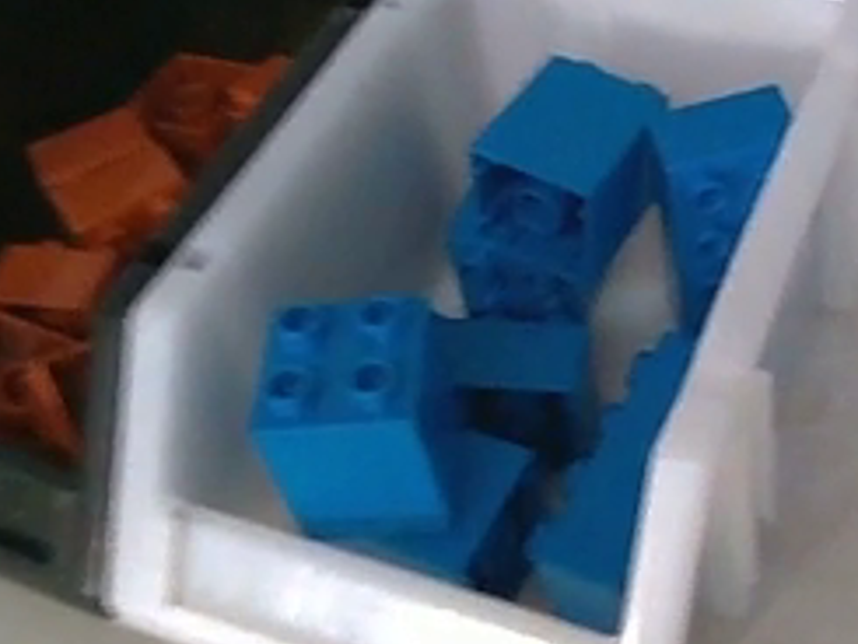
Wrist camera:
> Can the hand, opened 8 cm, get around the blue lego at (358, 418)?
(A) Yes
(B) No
A
